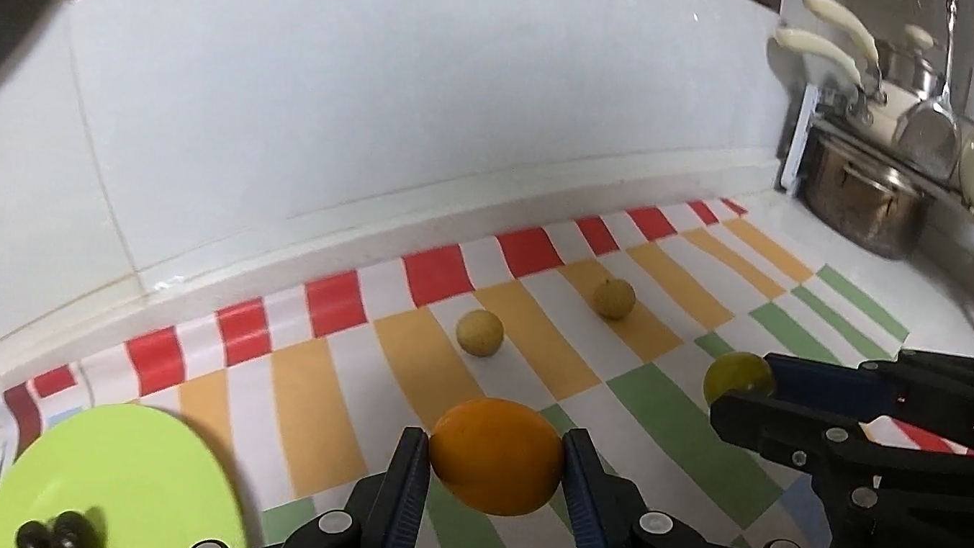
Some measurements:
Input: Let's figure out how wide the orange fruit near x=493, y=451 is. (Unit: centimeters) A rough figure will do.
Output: 4 cm, roughly.
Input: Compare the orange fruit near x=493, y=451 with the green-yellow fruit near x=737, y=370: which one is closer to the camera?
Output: I'd say the orange fruit.
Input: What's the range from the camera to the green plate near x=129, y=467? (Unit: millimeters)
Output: About 168 mm from the camera.
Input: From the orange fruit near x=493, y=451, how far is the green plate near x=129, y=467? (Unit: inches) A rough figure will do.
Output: ~8 in
